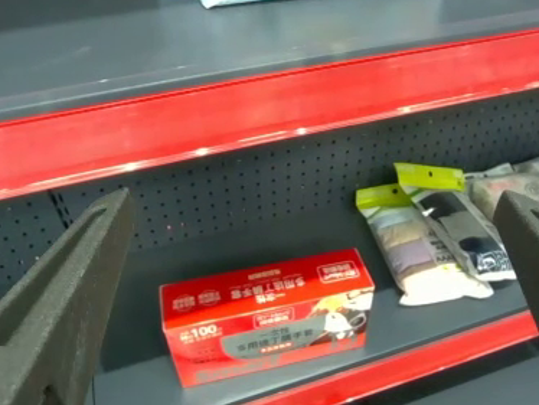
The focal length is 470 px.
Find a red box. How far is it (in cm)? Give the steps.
Location: (255, 319)
Edges: (168, 337), (373, 297)
Size in pixels = sqrt((373 - 168)^2 + (337 - 297)^2) = 209 px
Real size: about 22.8 cm
Distance = focal length * real size / size in pixels = 470 * 22.8 / 209 = 51.3 cm
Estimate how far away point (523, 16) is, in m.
0.318
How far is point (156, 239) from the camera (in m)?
0.715
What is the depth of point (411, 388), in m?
0.926
